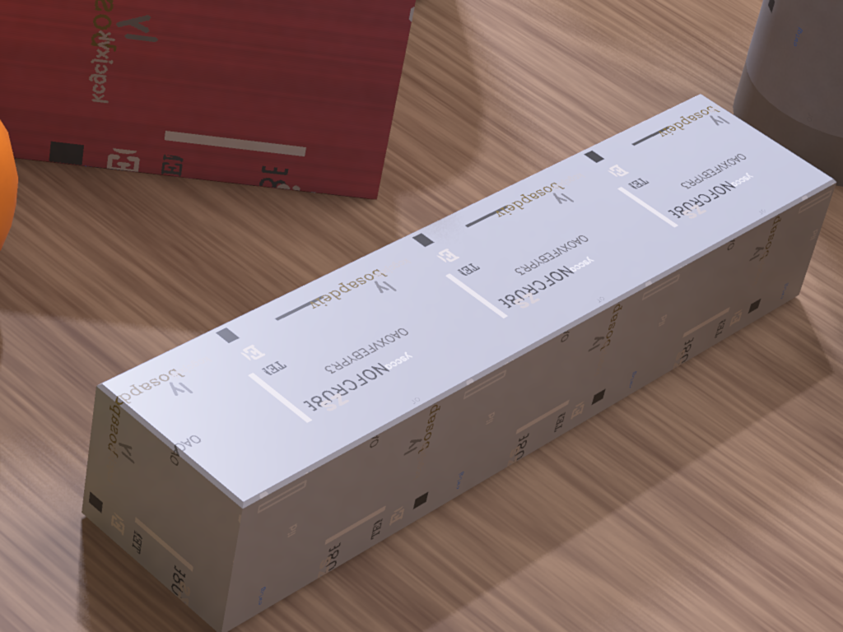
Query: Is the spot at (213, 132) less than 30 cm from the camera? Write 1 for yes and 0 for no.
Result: 0
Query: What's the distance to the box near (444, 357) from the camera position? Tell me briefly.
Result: Estimated at 52 cm.
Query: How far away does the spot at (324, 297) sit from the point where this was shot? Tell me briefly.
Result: About 53 cm.
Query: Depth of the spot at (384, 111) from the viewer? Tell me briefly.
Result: Around 61 cm.
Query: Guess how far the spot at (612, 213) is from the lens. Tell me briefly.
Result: The camera is 57 cm from the spot at (612, 213).
